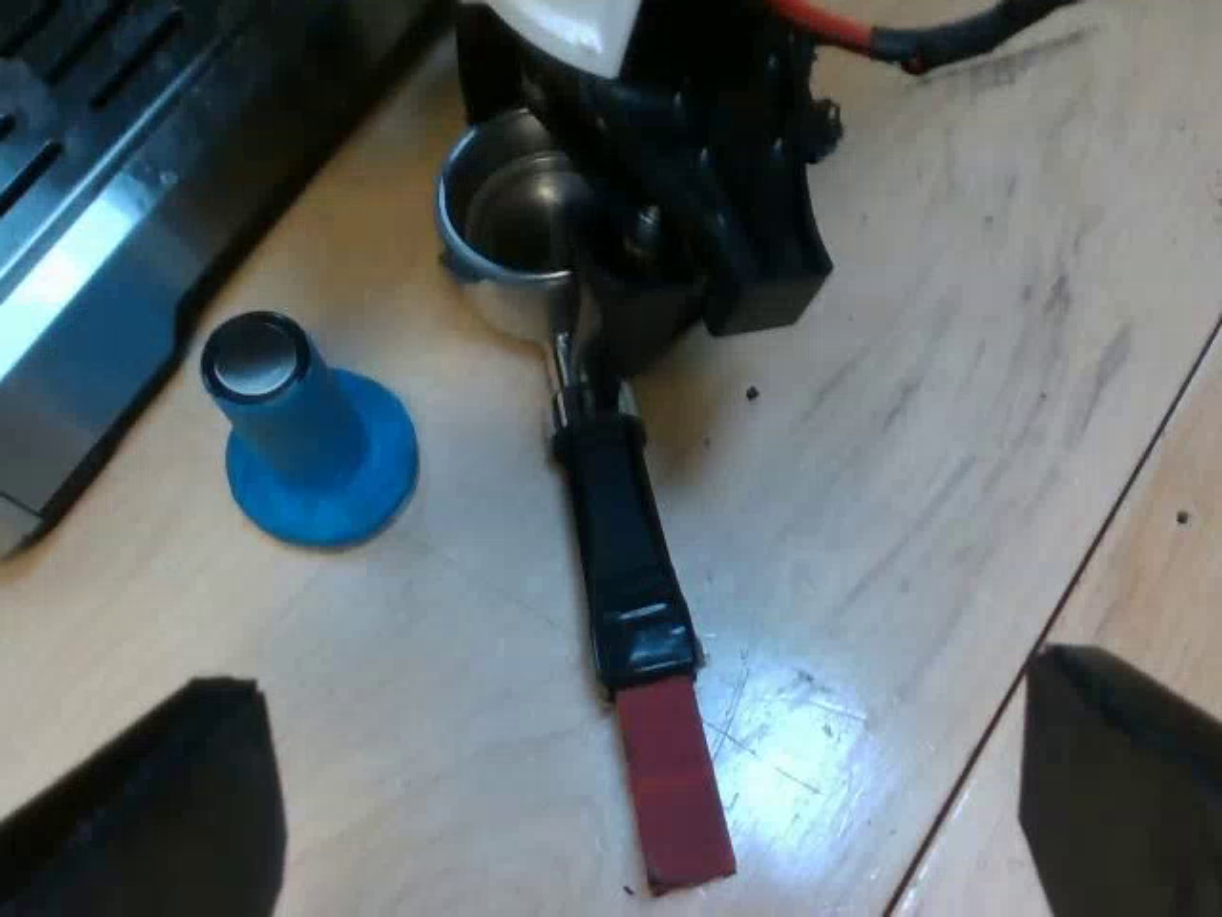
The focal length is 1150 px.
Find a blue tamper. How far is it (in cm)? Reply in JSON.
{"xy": [306, 436], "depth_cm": 27.4}
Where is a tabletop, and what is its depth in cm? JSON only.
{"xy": [1091, 554], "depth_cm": 31.3}
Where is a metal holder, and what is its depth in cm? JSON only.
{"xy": [512, 209], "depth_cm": 32.9}
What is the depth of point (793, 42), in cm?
22.3
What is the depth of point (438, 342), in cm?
33.6
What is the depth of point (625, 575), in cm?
28.5
